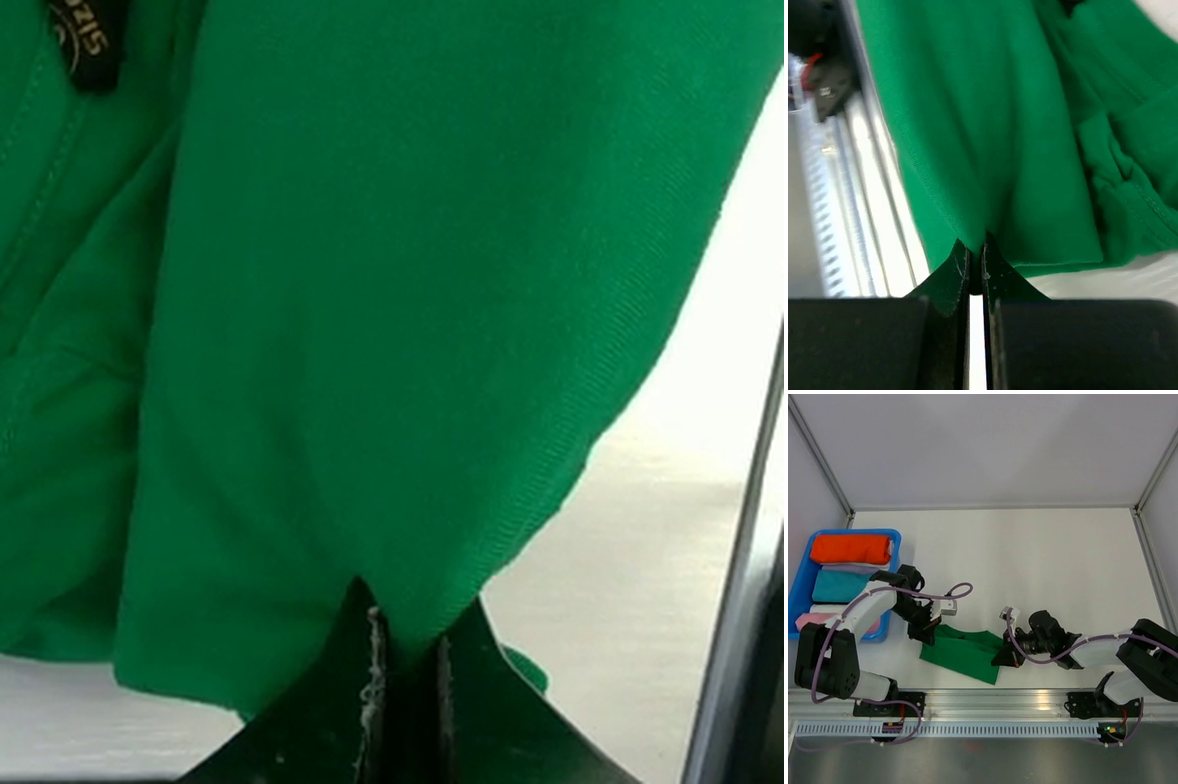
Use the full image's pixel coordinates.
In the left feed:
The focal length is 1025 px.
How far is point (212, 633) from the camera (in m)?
0.165
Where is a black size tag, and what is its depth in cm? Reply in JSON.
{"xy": [87, 27], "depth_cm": 16.9}
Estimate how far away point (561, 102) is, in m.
0.116
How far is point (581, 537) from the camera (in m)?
0.241
